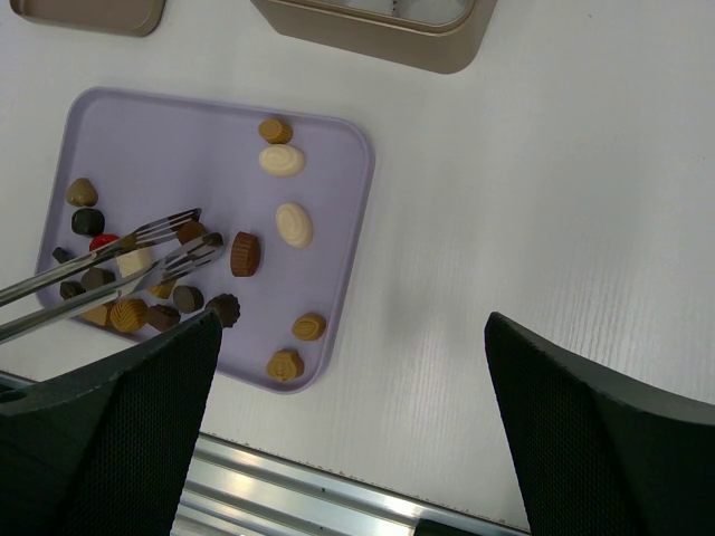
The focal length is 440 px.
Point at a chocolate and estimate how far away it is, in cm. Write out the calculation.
Location: (87, 220)
Edge pixels: (72, 222), (104, 222)
Size in the image = 104 - 72 = 32 px
True size: about 2.8 cm
Distance from the camera = focal length * true size / size in the image = 440 * 2.8 / 32 = 38.5 cm
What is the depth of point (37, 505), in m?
0.068
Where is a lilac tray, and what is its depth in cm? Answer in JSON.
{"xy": [160, 156], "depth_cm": 39.4}
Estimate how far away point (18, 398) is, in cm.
7.6
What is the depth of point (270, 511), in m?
0.352
